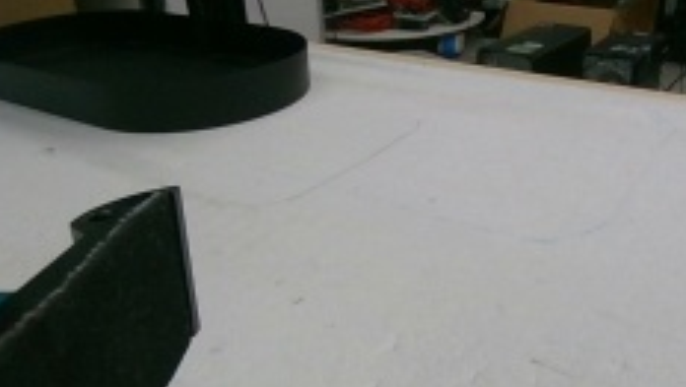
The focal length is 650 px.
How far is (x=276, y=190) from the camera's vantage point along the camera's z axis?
12.21 inches

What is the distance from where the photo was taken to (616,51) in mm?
1709

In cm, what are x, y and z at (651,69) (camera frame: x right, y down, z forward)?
(87.7, -35.3, 172.0)

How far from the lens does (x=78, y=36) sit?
61.1 centimetres

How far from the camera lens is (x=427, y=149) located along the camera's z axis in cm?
33.9

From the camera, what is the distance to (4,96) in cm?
47.7

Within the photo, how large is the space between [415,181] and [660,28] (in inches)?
104.12

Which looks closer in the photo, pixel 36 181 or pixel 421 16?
pixel 36 181

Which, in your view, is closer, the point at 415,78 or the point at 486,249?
the point at 486,249

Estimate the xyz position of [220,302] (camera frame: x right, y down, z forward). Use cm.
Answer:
(-4.2, 3.8, 23.3)

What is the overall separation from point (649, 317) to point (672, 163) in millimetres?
130

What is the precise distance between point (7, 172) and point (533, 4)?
2.50m

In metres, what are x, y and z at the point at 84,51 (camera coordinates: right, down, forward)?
(-0.222, -0.124, 0.593)

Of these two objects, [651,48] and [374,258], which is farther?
[651,48]

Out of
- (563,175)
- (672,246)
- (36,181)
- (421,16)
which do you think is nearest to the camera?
(672,246)

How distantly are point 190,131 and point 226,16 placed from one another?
7.55 inches

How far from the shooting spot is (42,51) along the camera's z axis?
596 mm

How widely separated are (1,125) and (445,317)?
33.8 centimetres

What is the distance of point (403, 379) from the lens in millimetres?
188

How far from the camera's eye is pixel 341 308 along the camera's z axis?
223 mm

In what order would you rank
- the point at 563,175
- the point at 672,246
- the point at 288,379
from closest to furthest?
the point at 288,379
the point at 672,246
the point at 563,175

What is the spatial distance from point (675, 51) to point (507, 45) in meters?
1.11

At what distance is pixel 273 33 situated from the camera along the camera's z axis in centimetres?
49.7
